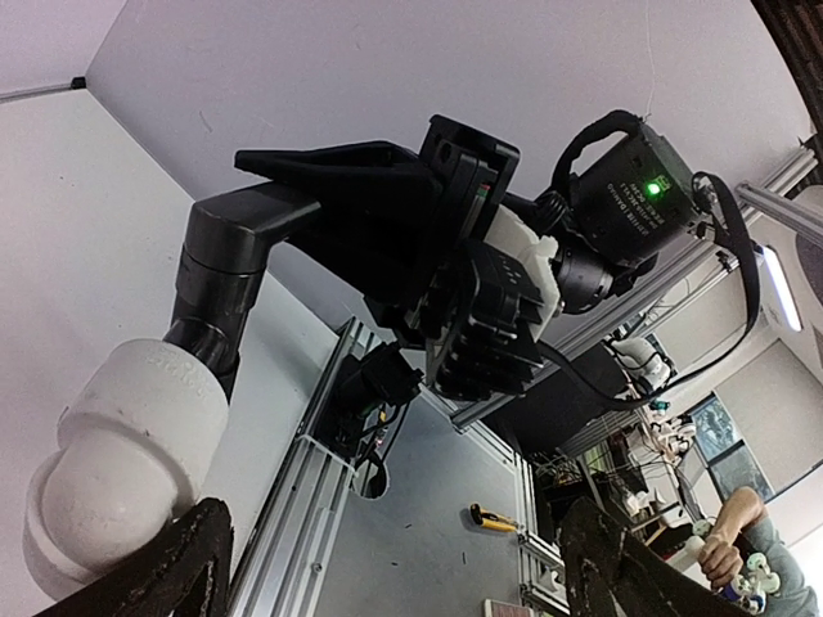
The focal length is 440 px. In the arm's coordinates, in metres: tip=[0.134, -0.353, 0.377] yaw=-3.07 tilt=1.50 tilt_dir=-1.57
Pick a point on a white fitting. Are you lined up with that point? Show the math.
White fitting: pixel (142, 431)
Spot straight below the gripper: below the image
Gap right in the image: about -0.059 m
Gap up in the image: about -0.004 m
Image right, in the arm's axes = (cos(yaw), sin(yaw)) = (cos(-3.07), sin(-3.07)) = (-0.997, -0.072)
Image up, in the arm's axes = (-sin(yaw), cos(yaw)) = (0.072, -0.997)
Move = gap right * image right + gap up * image up = -0.059 * (-0.997, -0.072) + (-0.004) * (0.072, -0.997) = (0.059, 0.008) m
Goal = tip + move = (0.134, -0.353) + (0.059, 0.008) = (0.193, -0.345) m
Distance to move = sqrt(0.059^2 + 0.008^2) = 0.060 m
Lined up (within 0.02 m)? 0.060 >= 0.02, so no
